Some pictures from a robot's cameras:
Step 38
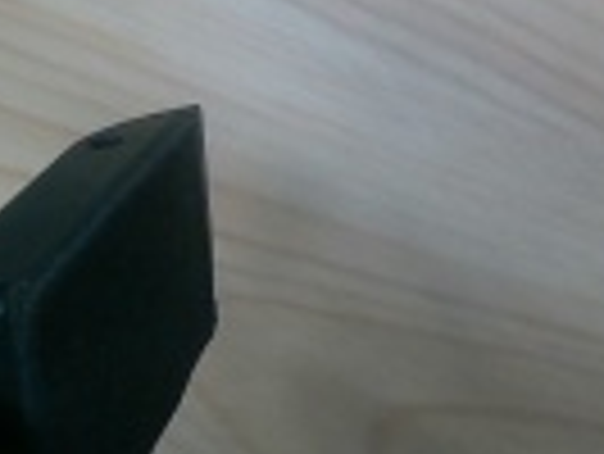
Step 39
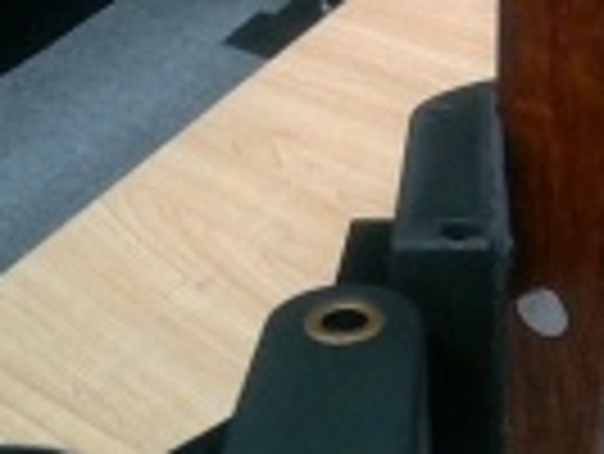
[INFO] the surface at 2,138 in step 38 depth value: 14.6 centimetres
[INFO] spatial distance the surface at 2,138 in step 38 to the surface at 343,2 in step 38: 5.1 centimetres
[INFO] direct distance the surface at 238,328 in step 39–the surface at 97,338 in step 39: 5.9 centimetres
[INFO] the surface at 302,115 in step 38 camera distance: 13.9 centimetres
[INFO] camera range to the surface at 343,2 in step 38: 14.4 centimetres
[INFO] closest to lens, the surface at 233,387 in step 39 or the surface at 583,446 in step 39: the surface at 583,446 in step 39
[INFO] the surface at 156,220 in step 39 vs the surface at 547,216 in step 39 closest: the surface at 547,216 in step 39
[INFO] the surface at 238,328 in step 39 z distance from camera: 42.6 centimetres
